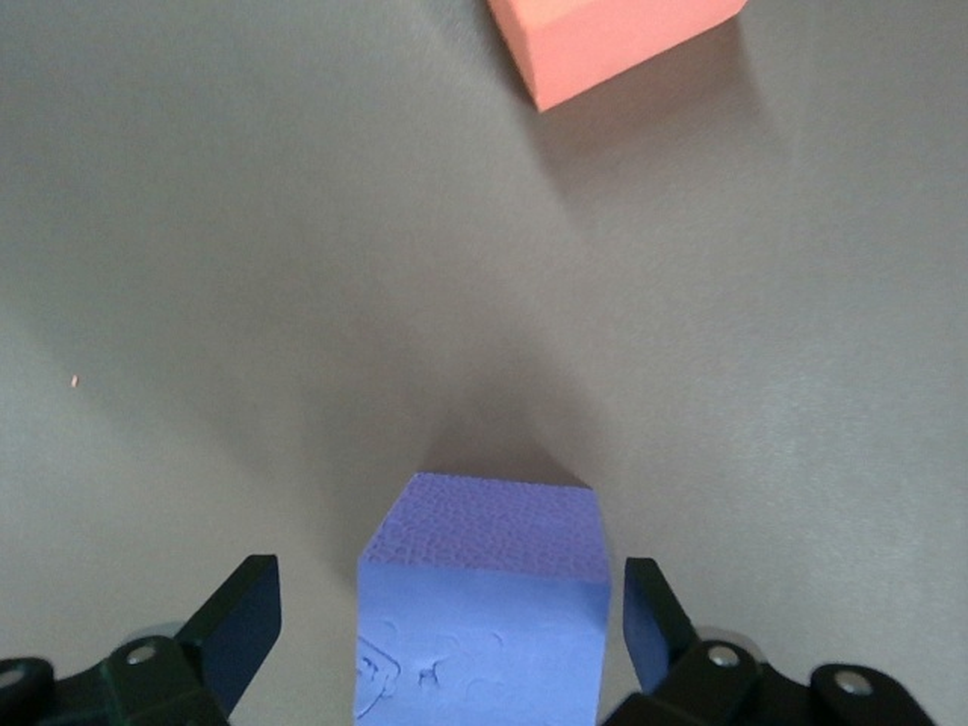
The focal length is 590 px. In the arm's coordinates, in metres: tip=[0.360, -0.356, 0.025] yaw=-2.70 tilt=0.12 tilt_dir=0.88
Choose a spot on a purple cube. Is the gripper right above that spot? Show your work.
Purple cube: pixel (484, 605)
Where the gripper would land: (452, 591)
Offset right in the picture ≈ 0.013 m
Offset up in the picture ≈ 0.013 m (measured parallel to the ground, though from here the point appears below the landing spot)
Picture right, in the arm's axes = (cos(yaw), sin(yaw)) = (cos(-2.70), sin(-2.70)) = (-0.904, -0.427)
Picture up, in the arm's axes = (-sin(yaw), cos(yaw)) = (0.427, -0.904)
Move = offset right × picture right + offset up × picture up = 0.013 × (-0.904, -0.427) + 0.013 × (0.427, -0.904) = (-0.006, -0.017) m
New position = tip + move = (0.360, -0.356) + (-0.006, -0.017) = (0.354, -0.373) m
Length of the move = √((-0.006)² + (-0.017)²) = 0.018 m
Lined up (within 0.02 m)? 0.018 < 0.02, so yes
